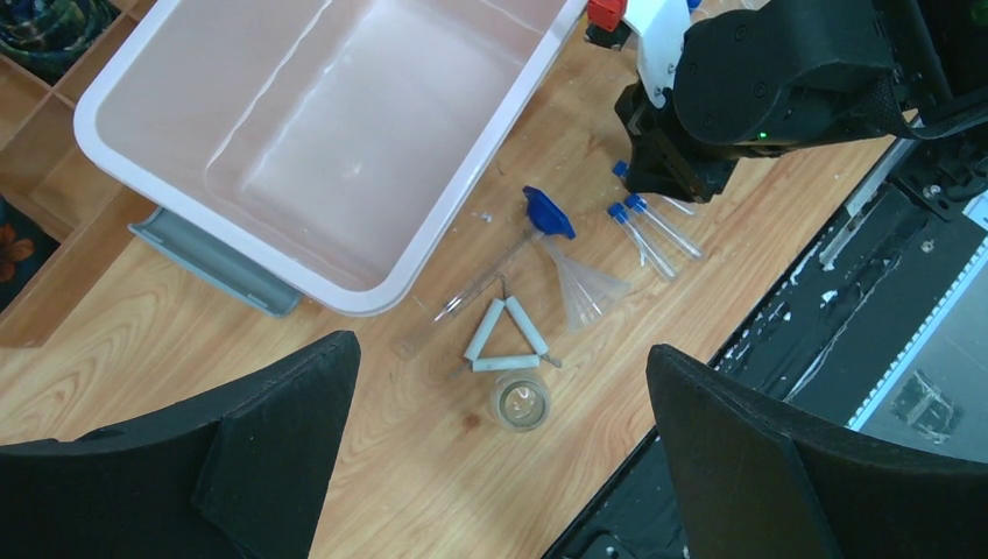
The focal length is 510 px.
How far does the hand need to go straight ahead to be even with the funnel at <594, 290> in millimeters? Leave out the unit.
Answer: 194
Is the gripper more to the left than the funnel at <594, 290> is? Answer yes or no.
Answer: yes
